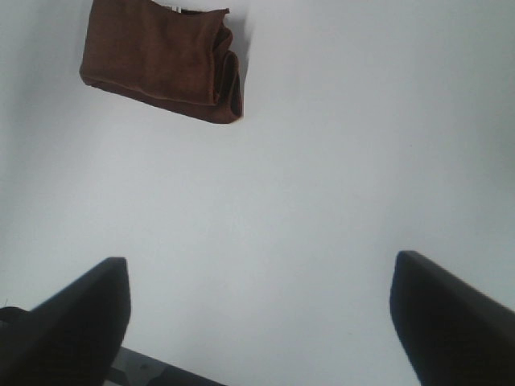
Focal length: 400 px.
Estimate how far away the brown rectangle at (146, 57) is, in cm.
42.3
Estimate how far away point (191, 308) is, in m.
0.43
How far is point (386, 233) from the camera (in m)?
0.39
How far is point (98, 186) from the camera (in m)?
0.46
